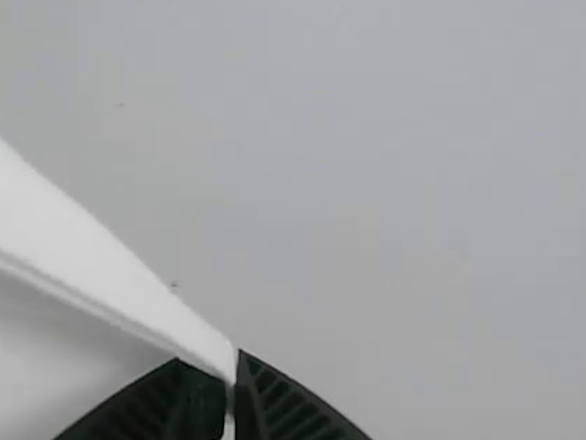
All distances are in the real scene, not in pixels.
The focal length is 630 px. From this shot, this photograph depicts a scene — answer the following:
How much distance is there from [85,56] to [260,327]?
0.408 ft

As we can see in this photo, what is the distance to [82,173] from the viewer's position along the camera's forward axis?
9.54 inches

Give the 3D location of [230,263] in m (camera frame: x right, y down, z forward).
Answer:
(-0.025, 0.018, 0.253)

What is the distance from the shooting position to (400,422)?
10.42 inches

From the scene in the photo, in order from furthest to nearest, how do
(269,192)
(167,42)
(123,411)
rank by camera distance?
(269,192) > (167,42) > (123,411)

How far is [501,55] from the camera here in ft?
0.759

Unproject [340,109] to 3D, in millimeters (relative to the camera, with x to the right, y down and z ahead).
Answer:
(17, -41, 234)

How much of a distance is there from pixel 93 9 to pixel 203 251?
0.099 meters

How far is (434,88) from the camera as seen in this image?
9.16 inches

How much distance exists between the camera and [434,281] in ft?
0.826

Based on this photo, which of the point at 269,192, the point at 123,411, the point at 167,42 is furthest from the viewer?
the point at 269,192

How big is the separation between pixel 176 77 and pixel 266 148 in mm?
42

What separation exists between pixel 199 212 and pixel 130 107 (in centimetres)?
4.8

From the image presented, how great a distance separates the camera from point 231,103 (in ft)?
0.753

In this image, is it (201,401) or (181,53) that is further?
(181,53)

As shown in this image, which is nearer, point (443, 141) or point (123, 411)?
point (123, 411)

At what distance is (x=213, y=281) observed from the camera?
25.5 cm

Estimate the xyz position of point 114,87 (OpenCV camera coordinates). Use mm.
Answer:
(-65, -48, 226)

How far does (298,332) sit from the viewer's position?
0.257 meters

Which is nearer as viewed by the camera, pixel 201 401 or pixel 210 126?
pixel 201 401

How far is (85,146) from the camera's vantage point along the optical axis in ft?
0.777

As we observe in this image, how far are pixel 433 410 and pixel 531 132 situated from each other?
11.8 centimetres

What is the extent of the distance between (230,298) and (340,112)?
8.7cm
